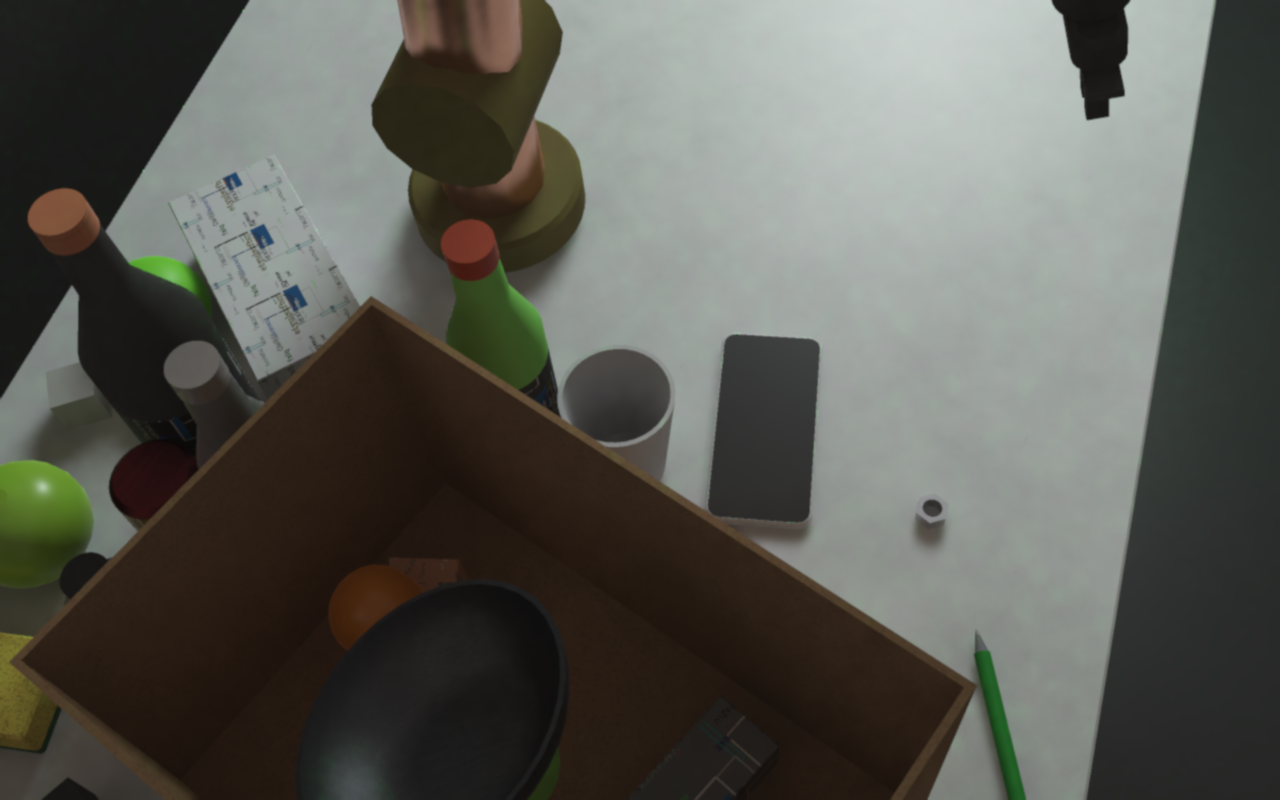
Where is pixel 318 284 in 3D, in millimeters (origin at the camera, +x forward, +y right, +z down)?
(966, -224, -81)

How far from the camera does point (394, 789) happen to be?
0.700m

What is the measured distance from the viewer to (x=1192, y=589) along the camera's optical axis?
5.174 feet

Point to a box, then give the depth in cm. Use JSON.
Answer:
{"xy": [266, 268], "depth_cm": 97.6}

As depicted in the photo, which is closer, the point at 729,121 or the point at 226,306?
the point at 226,306

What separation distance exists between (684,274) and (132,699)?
0.483 meters

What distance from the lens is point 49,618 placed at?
921 millimetres

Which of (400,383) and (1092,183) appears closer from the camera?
(400,383)

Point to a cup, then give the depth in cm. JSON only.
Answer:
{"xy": [622, 403], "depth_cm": 93.2}

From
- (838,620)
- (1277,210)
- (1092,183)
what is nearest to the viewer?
(838,620)

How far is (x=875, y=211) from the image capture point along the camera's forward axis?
1.044m

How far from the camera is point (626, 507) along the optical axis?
744 mm

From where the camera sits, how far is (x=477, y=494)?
918 millimetres

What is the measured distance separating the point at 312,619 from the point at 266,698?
56 millimetres

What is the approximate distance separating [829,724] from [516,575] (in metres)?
0.231

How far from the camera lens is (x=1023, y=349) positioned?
974 millimetres

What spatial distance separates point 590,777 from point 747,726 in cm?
10.4

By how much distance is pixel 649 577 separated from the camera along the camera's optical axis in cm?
81.3

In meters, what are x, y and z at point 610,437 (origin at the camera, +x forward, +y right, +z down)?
(0.957, -0.020, 0.026)
